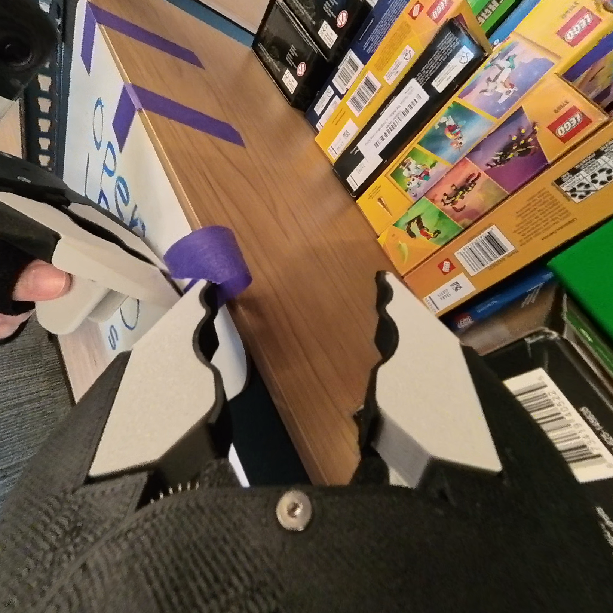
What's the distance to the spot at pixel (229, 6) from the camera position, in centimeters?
Approx. 42.0 cm.

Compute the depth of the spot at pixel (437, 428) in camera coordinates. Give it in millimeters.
Approx. 68 mm.

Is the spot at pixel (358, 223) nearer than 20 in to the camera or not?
Yep.

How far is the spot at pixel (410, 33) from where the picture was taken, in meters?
Approx. 0.251 m.

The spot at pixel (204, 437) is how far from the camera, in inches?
Approx. 2.7 in.

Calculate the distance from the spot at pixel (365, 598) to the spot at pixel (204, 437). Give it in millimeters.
Approx. 42 mm.

